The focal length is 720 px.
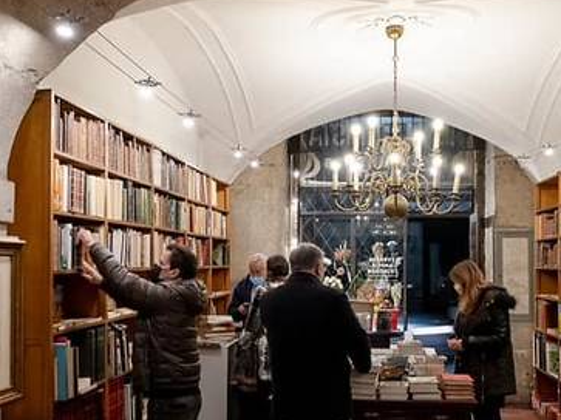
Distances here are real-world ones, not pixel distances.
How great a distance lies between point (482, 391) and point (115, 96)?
3.22 m

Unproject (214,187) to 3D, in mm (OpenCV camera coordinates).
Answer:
(-740, -250, 8237)

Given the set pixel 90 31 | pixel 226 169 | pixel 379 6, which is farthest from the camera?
pixel 226 169

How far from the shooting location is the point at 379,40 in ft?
20.6

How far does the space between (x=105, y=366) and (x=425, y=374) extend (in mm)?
2059

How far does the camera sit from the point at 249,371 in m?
5.80

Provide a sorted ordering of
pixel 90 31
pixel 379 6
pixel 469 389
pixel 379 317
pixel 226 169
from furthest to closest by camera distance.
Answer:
pixel 226 169 → pixel 379 317 → pixel 379 6 → pixel 469 389 → pixel 90 31

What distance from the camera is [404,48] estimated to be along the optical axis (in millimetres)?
6509

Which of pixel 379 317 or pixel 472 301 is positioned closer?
pixel 472 301

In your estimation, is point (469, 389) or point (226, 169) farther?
point (226, 169)

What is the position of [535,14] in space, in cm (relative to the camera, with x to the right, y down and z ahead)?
(198, -152, 554)

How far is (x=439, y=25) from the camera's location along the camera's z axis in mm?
5755

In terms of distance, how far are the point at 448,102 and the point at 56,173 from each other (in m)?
4.81

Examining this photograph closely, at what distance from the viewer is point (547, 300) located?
24.9ft

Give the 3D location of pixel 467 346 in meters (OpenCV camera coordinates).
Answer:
(1.21, 0.88, 4.58)

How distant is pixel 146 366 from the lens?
12.2 feet

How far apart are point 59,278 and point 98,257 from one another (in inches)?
44.7

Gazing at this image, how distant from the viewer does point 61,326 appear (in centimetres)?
420

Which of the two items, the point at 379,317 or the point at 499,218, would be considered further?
the point at 499,218

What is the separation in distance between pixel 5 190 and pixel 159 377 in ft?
3.89

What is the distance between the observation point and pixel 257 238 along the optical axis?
957cm

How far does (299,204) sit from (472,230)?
7.78 ft

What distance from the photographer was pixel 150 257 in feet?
19.0
